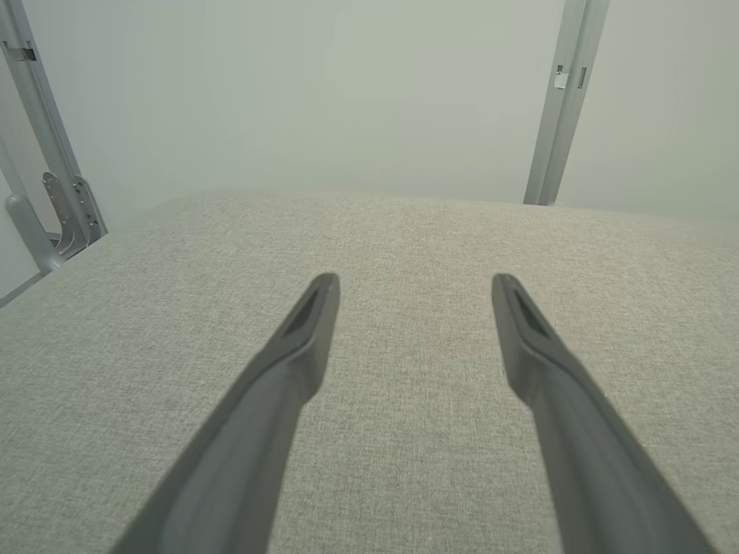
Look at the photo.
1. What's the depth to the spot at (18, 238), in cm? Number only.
77.9
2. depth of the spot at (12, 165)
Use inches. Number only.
29.7
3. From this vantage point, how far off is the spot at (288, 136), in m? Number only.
0.773
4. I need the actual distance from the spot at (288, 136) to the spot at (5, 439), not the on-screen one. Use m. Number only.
0.671
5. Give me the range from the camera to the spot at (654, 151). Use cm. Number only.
66.6
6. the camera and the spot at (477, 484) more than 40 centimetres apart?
no
